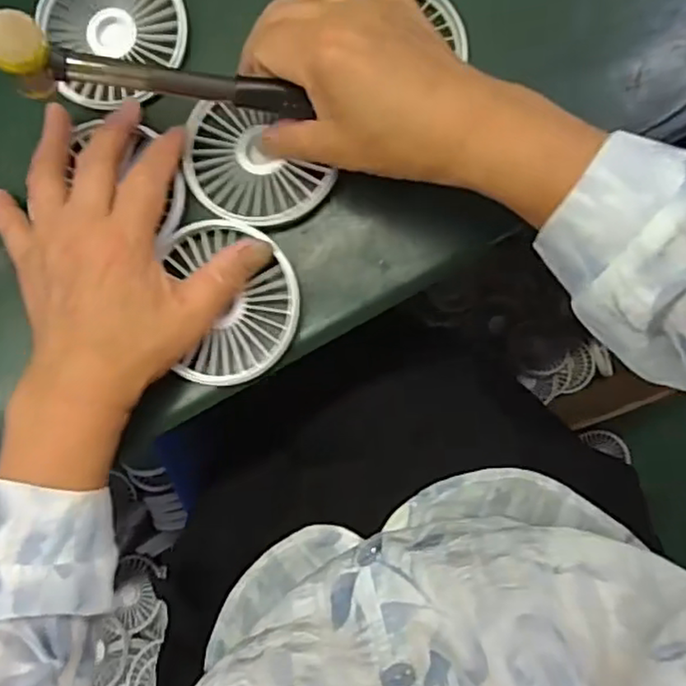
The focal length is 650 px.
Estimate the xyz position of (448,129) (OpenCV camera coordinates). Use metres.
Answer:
(0.045, -0.092, 0.277)

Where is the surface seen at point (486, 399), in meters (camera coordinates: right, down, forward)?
(0.104, 0.040, 0.489)

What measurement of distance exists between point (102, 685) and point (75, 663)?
0.495 metres

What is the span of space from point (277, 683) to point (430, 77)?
263 millimetres

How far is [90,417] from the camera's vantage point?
1.002 feet

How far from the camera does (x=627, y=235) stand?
272 mm

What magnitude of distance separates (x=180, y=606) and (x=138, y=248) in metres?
0.284

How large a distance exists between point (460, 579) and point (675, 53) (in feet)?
0.963

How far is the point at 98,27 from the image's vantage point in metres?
0.352

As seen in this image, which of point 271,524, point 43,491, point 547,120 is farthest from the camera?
point 271,524

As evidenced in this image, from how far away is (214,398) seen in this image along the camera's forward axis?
36.5cm

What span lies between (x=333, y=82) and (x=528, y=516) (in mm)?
284

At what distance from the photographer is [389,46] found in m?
0.278

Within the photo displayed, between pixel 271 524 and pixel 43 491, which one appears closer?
pixel 43 491

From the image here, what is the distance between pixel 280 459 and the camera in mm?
514

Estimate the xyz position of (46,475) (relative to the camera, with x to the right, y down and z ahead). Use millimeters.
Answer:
(-140, 62, 301)

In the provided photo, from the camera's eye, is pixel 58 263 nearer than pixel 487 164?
No

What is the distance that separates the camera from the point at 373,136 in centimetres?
28.5

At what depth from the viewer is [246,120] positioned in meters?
0.350

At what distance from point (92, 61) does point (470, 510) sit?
332 mm

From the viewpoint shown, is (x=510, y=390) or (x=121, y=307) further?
(x=510, y=390)

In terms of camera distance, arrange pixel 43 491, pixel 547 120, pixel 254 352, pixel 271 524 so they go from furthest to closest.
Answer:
pixel 271 524 → pixel 254 352 → pixel 43 491 → pixel 547 120

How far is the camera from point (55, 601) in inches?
11.74
